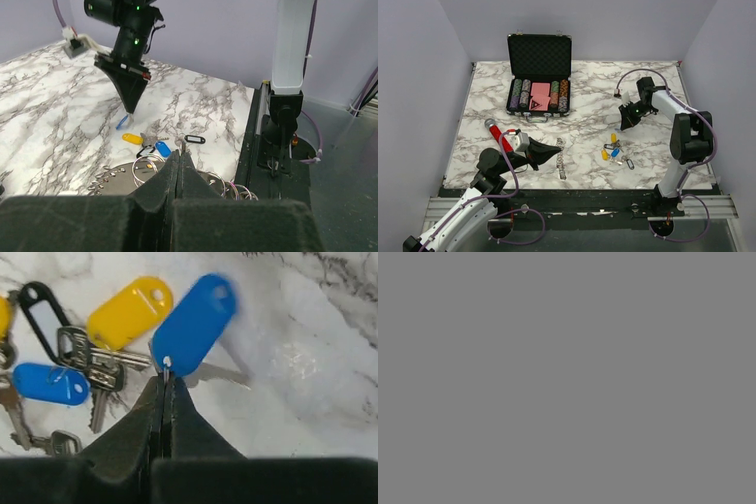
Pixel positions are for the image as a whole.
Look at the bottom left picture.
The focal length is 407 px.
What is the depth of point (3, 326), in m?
0.22
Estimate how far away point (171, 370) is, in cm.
15.2
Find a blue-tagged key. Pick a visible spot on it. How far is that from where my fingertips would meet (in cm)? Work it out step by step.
Where the fingertips would meet: pixel (167, 385), depth ≈ 14.9 cm
Blue-tagged key: pixel (194, 321), depth ≈ 15.6 cm
Ahead = object depth - fingertip depth = 15.6 - 14.9 = 0.7 cm
Right of the fingertips ≈ 1.0 cm
Down from the fingertips ≈ -2.3 cm
Straight-line distance = √(ahead² + right² + down²) = √(0.7² + 1.0² + (-2.3)²) = 2.6 cm
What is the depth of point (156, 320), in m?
0.19
